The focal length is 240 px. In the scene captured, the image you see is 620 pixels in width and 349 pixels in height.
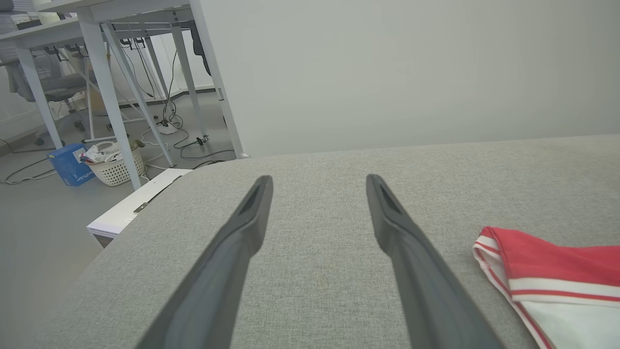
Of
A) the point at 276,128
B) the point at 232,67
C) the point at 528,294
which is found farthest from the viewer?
the point at 276,128

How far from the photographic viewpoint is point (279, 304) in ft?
0.711

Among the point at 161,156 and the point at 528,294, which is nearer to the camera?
the point at 528,294

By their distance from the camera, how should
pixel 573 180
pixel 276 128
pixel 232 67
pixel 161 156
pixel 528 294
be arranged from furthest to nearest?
pixel 161 156, pixel 276 128, pixel 232 67, pixel 573 180, pixel 528 294

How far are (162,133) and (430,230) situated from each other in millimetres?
2118

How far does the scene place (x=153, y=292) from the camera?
9.67 inches

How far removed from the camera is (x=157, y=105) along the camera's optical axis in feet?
8.075

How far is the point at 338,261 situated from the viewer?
0.244 metres

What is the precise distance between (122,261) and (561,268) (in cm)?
45.5

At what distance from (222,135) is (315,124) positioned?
1.186 m

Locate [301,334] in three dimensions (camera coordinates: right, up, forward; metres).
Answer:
(-0.007, -0.140, 0.193)

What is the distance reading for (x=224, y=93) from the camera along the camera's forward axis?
26.93 inches

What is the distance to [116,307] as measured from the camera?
23.5 centimetres

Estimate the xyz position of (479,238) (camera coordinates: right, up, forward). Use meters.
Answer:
(0.158, -0.068, 0.216)

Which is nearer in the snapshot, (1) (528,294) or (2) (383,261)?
(1) (528,294)

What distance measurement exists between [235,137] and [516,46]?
76.8 centimetres

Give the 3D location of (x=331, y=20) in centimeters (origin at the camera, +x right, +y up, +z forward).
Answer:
(5.1, 34.1, 54.7)

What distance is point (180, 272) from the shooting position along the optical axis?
0.262 m

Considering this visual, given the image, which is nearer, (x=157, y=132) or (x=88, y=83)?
(x=157, y=132)

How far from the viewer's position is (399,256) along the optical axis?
0.073m

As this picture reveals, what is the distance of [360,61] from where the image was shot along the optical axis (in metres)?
0.584

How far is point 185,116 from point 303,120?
6.297 ft

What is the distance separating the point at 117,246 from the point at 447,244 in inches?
16.76
